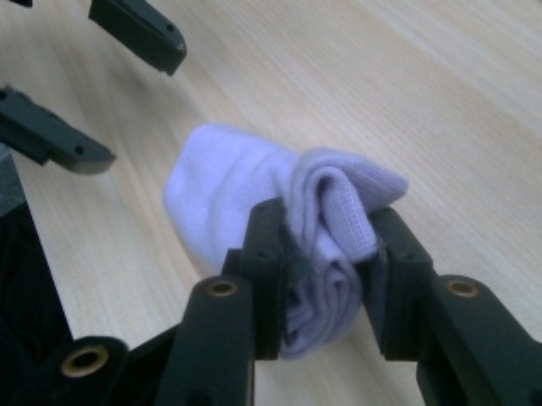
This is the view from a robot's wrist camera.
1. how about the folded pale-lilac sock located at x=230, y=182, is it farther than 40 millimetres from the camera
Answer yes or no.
Yes.
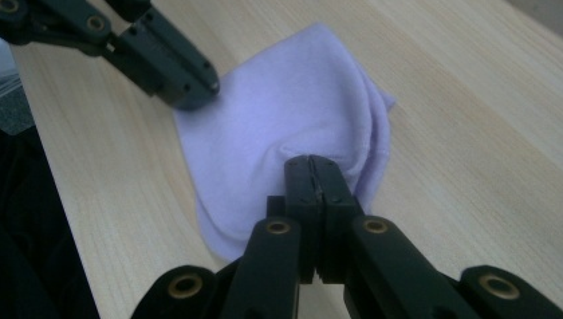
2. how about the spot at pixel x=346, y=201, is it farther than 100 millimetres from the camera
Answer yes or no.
No.
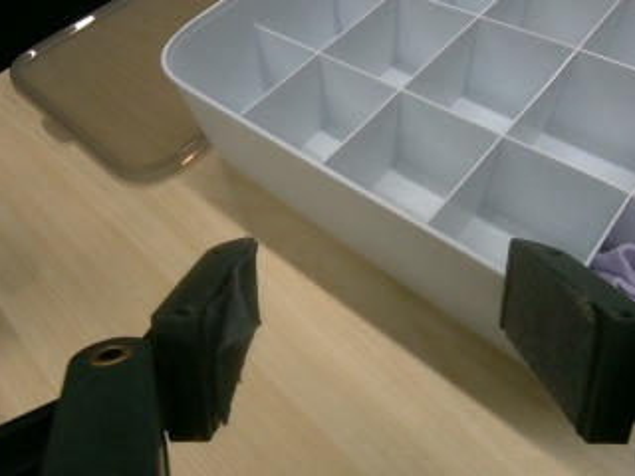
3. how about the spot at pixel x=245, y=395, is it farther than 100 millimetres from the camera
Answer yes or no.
Yes.
